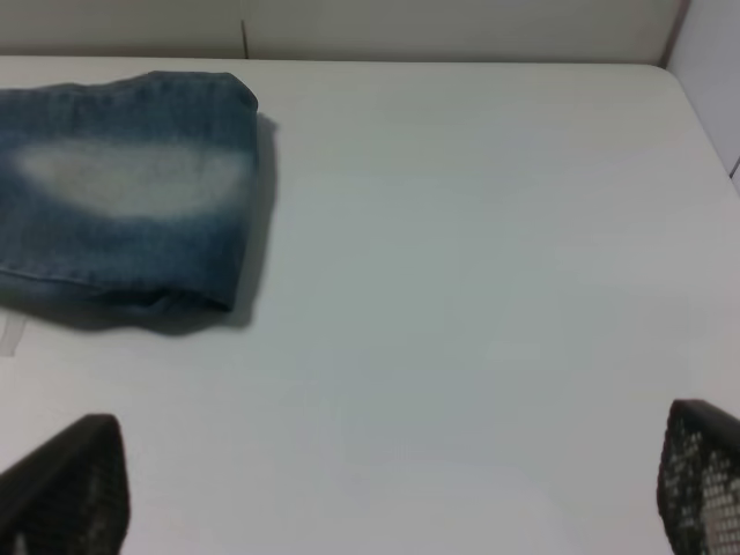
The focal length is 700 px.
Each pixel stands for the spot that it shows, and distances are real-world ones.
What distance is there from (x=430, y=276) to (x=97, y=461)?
40.7 cm

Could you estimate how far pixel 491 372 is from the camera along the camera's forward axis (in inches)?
17.63

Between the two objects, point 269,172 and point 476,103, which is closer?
point 269,172

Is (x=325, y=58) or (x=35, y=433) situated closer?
(x=35, y=433)

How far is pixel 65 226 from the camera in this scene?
49.2 cm

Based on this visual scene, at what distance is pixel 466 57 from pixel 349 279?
31.1 centimetres

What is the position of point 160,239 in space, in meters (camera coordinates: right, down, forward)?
(-0.140, -0.025, 0.464)

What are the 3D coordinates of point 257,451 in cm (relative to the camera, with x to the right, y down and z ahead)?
(-6.6, 9.9, 40.4)

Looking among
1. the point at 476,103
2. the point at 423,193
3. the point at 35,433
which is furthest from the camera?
the point at 476,103

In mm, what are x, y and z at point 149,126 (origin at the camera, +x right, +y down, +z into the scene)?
(-177, -120, 564)

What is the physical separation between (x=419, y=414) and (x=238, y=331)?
129mm

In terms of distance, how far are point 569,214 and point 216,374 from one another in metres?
0.294

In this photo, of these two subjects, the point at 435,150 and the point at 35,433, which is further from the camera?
the point at 435,150

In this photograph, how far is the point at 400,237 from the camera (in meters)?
0.523

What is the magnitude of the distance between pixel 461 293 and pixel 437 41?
0.301m

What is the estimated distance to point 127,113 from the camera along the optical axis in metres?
0.575

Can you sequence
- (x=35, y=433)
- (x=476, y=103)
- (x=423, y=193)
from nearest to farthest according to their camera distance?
(x=35, y=433), (x=423, y=193), (x=476, y=103)

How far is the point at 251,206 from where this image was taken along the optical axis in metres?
0.517

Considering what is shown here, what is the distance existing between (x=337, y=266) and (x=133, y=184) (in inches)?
6.42

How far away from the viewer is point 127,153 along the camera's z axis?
1.794 feet

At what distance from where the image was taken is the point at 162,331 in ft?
1.496

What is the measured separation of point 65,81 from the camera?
2.083 ft

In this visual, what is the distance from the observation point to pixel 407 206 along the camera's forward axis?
546 mm
